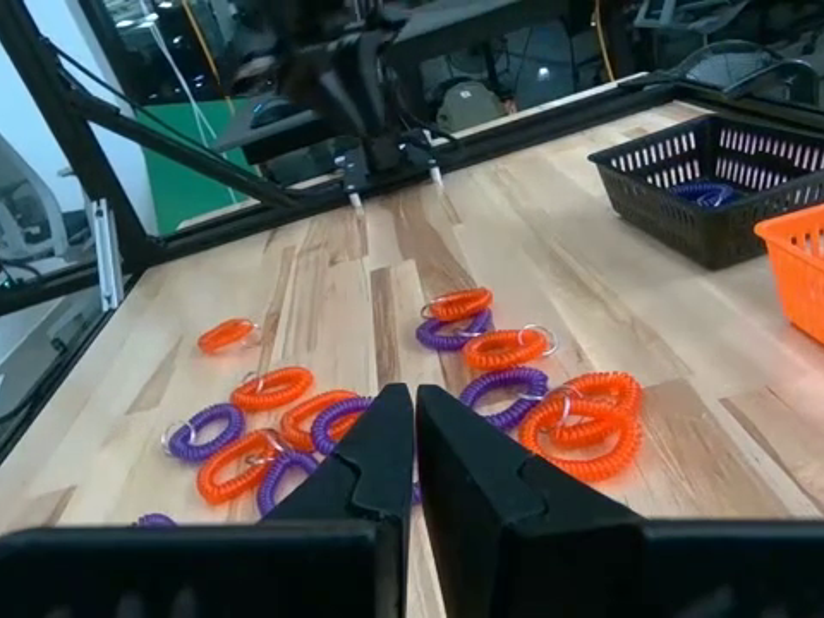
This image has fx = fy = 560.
Question: To drag the orange spring keychain at (263, 393) away from the purple keychain at (515, 376), should I pull it rightward in the picture? Format: JSON
Answer: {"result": "no"}

Question: Should someone who says the orange spring keychain at (263, 393) appears left of the gripper in the wrist camera view be corrected? Format: JSON
Answer: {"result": "no"}

